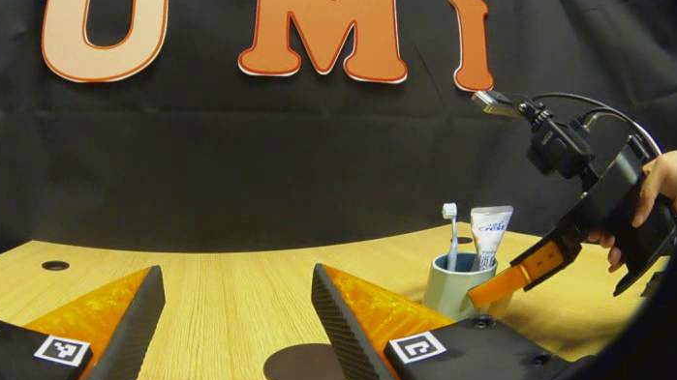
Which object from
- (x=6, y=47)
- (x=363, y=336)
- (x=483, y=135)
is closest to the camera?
(x=363, y=336)

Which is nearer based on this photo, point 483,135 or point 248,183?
point 248,183

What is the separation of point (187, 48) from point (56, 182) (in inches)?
16.21

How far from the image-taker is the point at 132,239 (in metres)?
0.53

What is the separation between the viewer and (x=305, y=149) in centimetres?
61.6

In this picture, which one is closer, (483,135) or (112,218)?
(112,218)

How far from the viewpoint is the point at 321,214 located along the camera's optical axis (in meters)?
0.68

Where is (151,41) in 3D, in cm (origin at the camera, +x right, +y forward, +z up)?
(-32.2, 41.8, 30.4)

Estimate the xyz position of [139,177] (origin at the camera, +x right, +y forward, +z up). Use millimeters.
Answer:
(-370, 497, 16)

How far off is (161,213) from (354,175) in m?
0.42

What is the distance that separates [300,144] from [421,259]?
0.40 metres

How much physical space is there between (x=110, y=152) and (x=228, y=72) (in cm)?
28.9

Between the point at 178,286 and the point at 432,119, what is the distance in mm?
684

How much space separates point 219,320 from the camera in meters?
0.41

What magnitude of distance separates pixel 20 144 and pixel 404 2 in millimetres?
943

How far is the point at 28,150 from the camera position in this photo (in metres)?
0.38

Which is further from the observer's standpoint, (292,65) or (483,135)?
(483,135)

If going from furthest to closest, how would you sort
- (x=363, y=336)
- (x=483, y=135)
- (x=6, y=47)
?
(x=483, y=135) → (x=6, y=47) → (x=363, y=336)

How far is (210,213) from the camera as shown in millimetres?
577

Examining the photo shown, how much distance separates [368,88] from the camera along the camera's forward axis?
2.072 feet

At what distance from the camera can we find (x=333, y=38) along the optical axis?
1.835 ft

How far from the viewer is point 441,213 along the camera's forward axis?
0.84 metres

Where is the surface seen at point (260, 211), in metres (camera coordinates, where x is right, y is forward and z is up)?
(-0.158, 0.619, -0.051)
